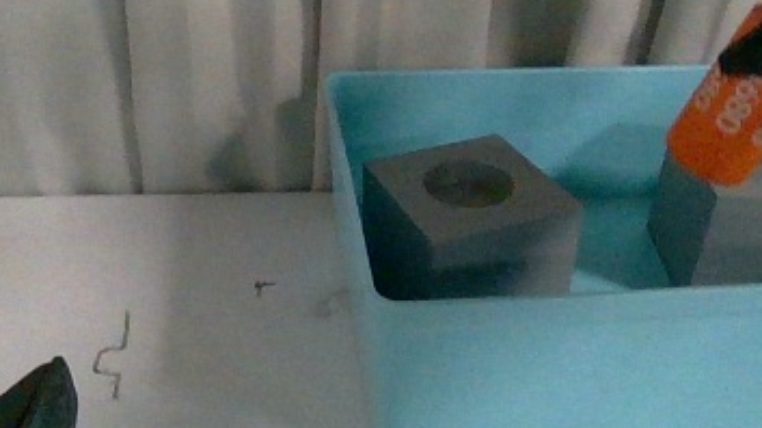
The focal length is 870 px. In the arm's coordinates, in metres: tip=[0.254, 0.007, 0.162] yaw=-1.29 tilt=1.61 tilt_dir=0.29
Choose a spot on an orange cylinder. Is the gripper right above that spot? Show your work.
Orange cylinder: at (730, 124)
Spot straight below the gripper: below the picture
Gap right in the picture: about 0.192 m
Gap up in the picture: about 0.307 m
Picture right, in the arm's axes = (cos(yaw), sin(yaw)) = (cos(-1.29), sin(-1.29)) = (0.277, -0.961)
Picture up, in the arm's axes = (-sin(yaw), cos(yaw)) = (0.961, 0.277)
Move = gap right * picture right + gap up * picture up = 0.192 * (0.277, -0.961) + 0.307 * (0.961, 0.277) = (0.348, -0.099) m
New position = tip + move = (0.254, 0.007) + (0.348, -0.099) = (0.602, -0.092) m
Distance to move = sqrt(0.348^2 + (-0.099)^2) = 0.362 m
Lined up (within 0.02 m)? 0.362 >= 0.02, so no
